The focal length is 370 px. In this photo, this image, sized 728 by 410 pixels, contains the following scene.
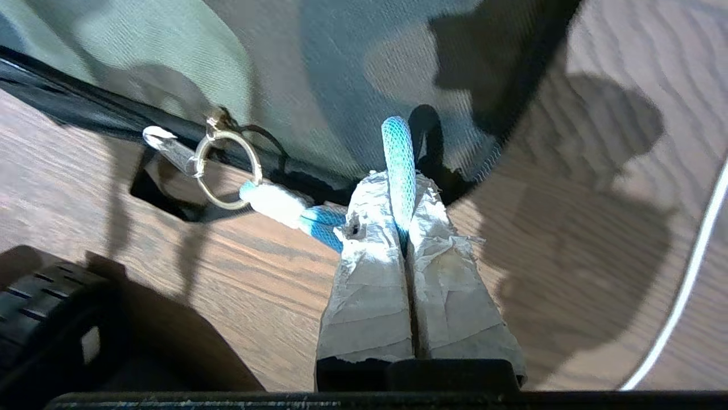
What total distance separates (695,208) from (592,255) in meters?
0.084

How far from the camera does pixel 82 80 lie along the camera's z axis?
162 mm

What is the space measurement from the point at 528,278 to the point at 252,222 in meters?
0.279

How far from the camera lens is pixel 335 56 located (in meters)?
0.140

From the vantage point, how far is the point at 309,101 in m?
0.150

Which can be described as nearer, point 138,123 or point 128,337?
point 138,123

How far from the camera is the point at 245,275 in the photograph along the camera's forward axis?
1.361 feet

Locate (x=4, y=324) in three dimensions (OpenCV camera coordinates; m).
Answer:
(-0.346, 0.114, 0.347)

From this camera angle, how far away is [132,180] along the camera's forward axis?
0.378 metres

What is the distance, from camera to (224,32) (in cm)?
14.1

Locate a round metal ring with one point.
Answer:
[227,169]

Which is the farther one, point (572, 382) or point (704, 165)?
point (572, 382)

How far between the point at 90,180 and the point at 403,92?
0.408m

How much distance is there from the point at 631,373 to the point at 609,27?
1.117 feet

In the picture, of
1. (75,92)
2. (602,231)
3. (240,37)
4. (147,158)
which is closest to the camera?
(240,37)

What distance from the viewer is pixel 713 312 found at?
32.4cm

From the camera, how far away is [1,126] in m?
0.387

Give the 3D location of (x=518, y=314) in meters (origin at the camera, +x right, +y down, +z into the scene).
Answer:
(0.157, 0.110, 0.365)
